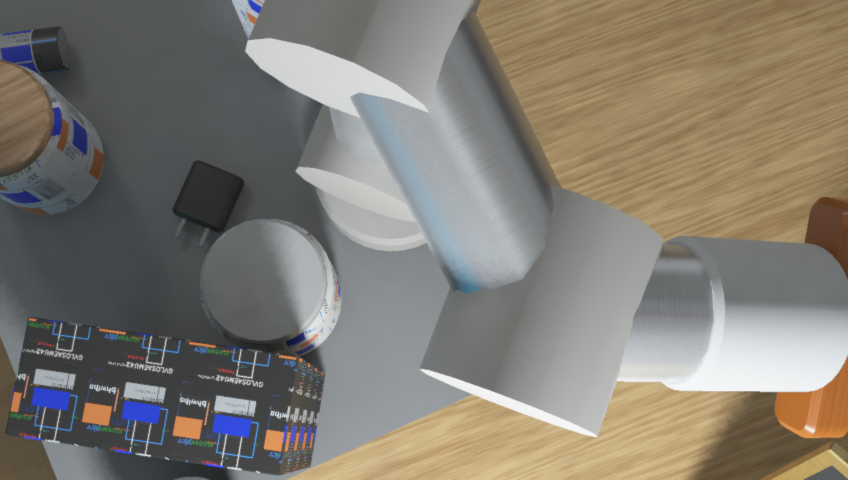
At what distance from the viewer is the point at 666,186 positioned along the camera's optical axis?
896 mm

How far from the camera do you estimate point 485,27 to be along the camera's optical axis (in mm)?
916

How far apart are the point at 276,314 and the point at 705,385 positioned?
308 mm

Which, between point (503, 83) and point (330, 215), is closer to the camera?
point (503, 83)

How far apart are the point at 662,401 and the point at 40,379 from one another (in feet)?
1.437

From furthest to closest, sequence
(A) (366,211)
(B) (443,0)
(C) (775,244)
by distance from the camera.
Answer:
(A) (366,211) > (C) (775,244) > (B) (443,0)

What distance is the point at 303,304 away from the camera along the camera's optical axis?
770mm

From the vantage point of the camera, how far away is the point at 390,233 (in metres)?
0.854

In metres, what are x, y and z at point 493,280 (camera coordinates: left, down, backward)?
(-0.030, 0.017, -0.514)

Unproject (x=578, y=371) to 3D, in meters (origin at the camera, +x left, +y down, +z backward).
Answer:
(-0.066, 0.056, -0.508)

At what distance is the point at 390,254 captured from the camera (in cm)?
88.7

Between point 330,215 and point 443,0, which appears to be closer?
point 443,0

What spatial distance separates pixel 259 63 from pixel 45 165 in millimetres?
320

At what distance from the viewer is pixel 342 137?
688 millimetres

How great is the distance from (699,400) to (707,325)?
0.345 metres

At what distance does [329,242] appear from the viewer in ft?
2.913

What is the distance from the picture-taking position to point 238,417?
2.192 feet
